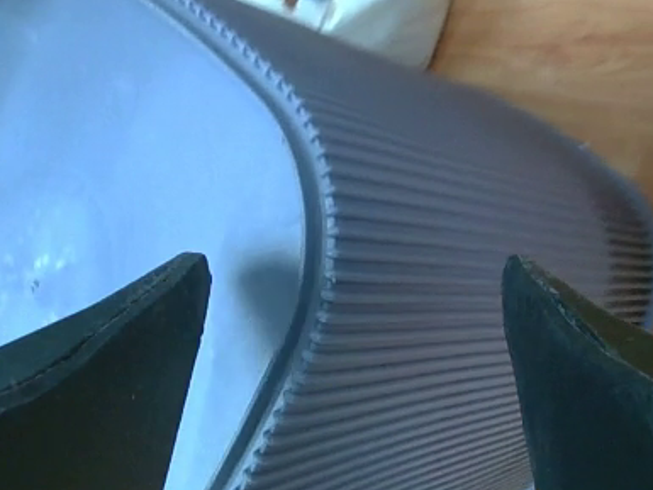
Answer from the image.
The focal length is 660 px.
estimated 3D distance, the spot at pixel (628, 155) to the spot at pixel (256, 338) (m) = 0.311
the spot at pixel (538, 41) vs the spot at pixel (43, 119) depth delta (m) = 0.204
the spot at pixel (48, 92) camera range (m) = 0.216
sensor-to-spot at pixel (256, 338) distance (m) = 0.157
